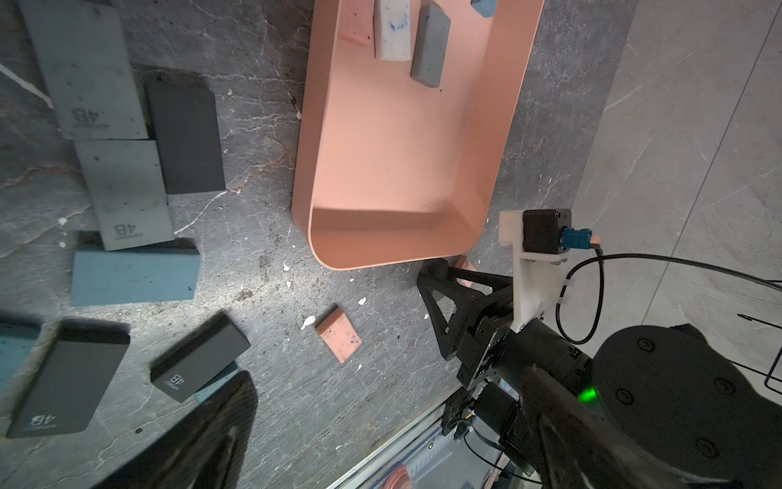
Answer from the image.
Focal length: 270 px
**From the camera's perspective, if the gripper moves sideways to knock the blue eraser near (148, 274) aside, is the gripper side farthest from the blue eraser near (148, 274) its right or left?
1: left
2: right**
2

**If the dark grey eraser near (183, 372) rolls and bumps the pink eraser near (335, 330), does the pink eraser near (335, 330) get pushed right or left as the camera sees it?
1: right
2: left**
1

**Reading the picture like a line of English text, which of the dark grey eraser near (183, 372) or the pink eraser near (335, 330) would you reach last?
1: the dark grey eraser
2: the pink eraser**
2

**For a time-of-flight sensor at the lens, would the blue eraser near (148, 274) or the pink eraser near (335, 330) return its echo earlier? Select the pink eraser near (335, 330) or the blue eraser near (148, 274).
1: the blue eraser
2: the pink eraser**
1

